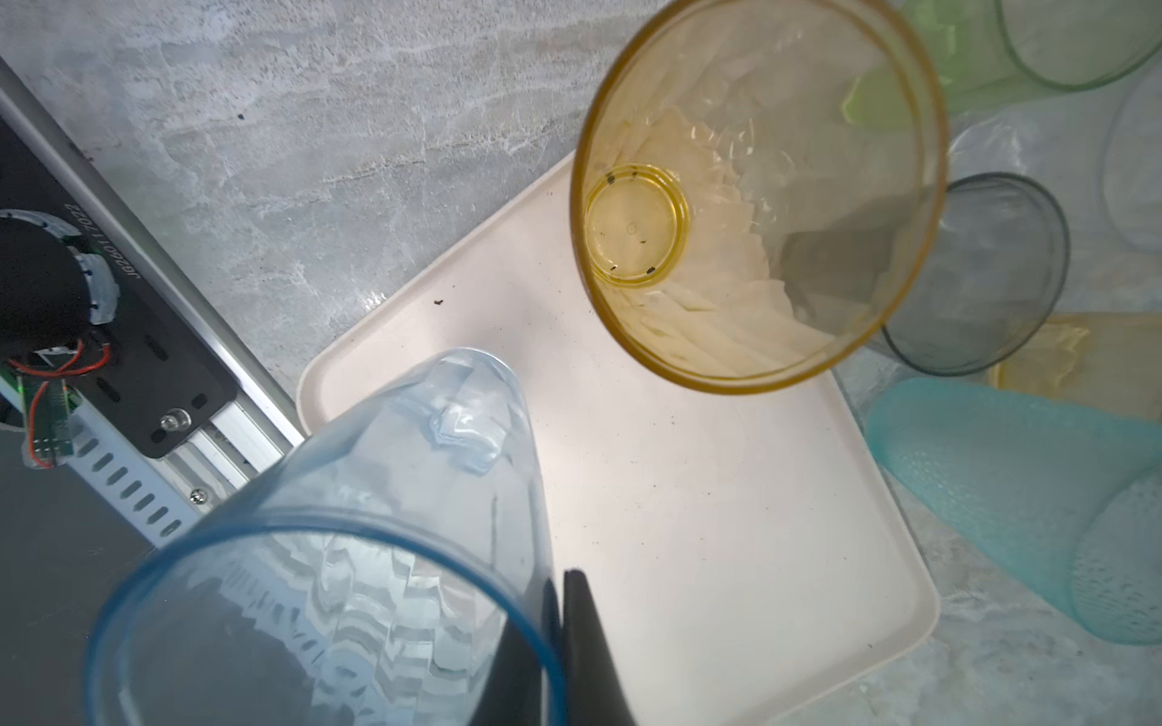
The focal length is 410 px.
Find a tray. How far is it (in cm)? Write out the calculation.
Position in the image: (724, 515)
Edges: (423, 272), (869, 669)
Apparent size = √((869 − 423)² + (669 − 272)²) = 597 px
Physical size ≈ 41.3 cm
Distance from the camera = focal length × physical size ÷ apparent size = 410 × 41.3 ÷ 597 = 28.4 cm
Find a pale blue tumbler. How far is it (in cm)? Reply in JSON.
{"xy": [1035, 472], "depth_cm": 16.4}
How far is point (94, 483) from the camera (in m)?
0.256
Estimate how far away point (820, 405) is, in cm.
25.5
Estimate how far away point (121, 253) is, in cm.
22.4
